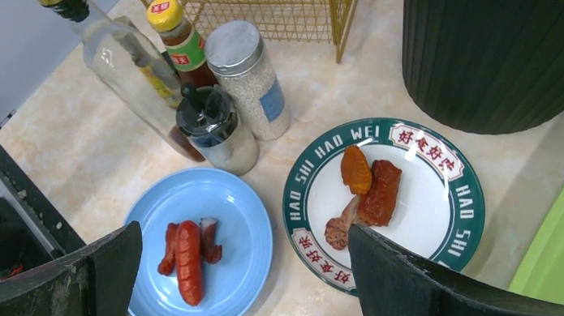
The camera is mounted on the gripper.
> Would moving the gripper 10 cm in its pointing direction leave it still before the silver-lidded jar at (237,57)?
yes
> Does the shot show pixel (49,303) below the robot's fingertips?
Yes.
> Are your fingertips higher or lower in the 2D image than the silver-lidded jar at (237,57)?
In the 2D image, the fingertips appear lower than the silver-lidded jar at (237,57).
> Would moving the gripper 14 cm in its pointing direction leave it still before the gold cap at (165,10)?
yes
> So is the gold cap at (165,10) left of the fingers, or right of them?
Left, I think.
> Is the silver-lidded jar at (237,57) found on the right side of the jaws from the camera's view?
no
